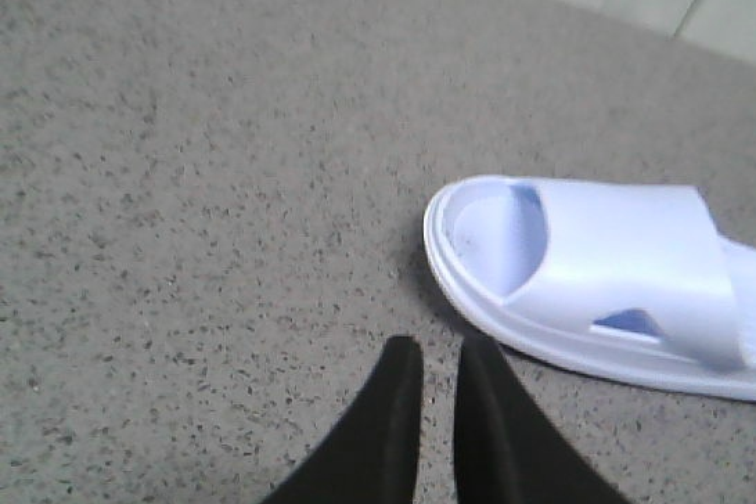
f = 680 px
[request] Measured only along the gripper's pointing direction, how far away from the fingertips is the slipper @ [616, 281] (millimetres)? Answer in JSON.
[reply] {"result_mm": 146}
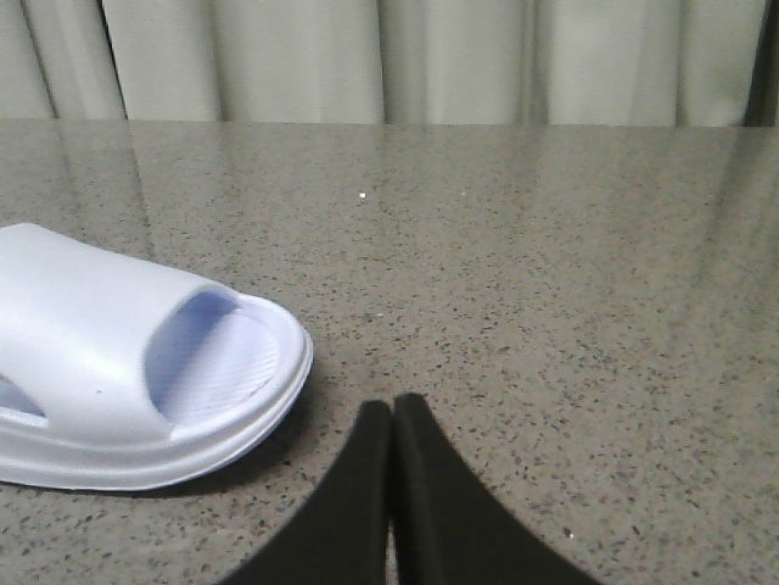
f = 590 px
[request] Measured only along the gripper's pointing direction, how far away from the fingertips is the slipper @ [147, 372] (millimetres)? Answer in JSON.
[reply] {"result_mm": 75}
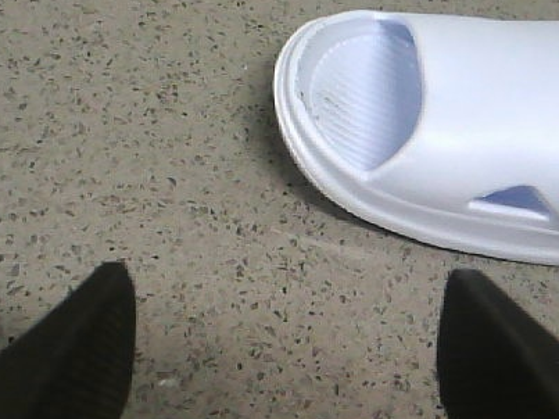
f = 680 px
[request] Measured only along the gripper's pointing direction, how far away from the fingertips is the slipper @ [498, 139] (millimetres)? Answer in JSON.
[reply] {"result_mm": 116}
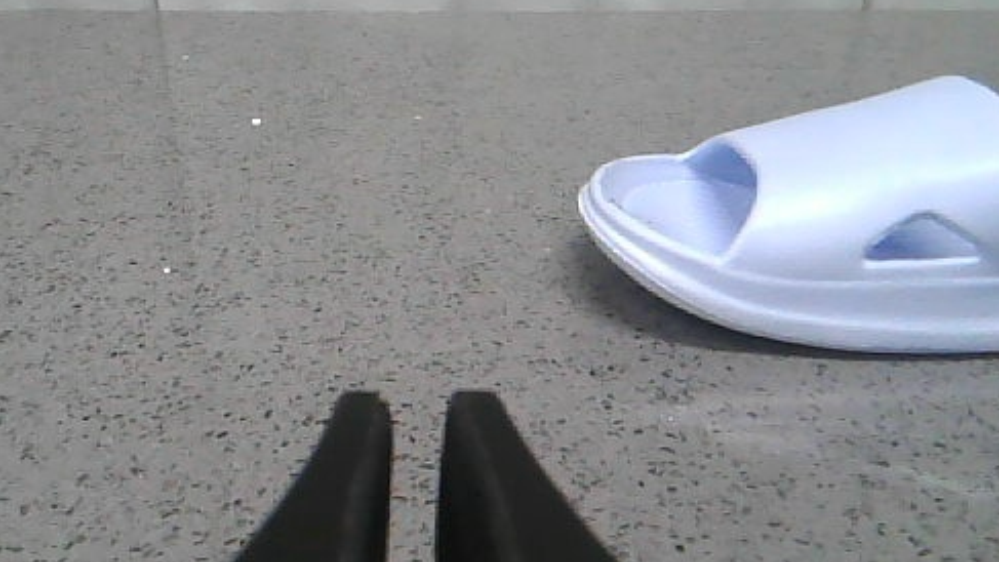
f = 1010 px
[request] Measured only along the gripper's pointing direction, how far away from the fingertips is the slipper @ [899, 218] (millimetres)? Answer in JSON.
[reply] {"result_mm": 155}
